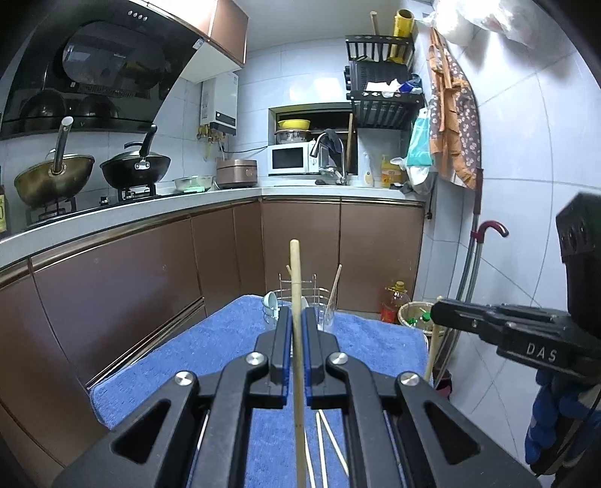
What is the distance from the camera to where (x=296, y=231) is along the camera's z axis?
1270 mm

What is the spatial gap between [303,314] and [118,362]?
615 millimetres

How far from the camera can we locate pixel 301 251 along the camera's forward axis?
4.249 feet

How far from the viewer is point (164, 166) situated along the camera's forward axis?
77.2 centimetres

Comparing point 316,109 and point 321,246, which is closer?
point 321,246

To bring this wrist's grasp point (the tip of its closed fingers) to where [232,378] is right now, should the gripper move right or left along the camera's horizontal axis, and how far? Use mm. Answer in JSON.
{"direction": "left", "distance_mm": 22}

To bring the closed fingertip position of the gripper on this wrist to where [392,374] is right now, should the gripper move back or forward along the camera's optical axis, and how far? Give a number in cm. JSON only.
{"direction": "forward", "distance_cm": 26.4}

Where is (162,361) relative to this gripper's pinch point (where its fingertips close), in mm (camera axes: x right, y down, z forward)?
(-304, 212, 283)

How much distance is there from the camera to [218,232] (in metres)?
0.893

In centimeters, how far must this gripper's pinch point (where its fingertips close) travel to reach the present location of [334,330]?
46.5

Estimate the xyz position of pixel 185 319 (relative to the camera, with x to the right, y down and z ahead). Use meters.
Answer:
(-0.387, 0.231, 0.708)

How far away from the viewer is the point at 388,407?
63 mm

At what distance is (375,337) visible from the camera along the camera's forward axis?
52.0 centimetres

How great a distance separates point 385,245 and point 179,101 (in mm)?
1579

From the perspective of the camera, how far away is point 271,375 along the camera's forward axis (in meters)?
0.074

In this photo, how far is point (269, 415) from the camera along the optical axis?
0.316 m

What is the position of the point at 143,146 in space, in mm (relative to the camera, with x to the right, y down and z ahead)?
(-508, -350, 579)

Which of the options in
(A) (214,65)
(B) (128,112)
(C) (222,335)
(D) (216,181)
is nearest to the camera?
(C) (222,335)

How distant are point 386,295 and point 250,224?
0.791m

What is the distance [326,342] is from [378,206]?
3.693 ft

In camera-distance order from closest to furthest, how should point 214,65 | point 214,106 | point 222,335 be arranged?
point 222,335 < point 214,65 < point 214,106

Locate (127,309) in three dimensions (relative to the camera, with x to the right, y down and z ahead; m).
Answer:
(-0.447, 0.151, 0.473)

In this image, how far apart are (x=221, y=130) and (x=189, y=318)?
138.1 centimetres

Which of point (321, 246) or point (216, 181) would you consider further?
point (216, 181)

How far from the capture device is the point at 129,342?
46.8cm

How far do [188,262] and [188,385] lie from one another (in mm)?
746

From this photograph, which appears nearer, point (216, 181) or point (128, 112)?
point (128, 112)
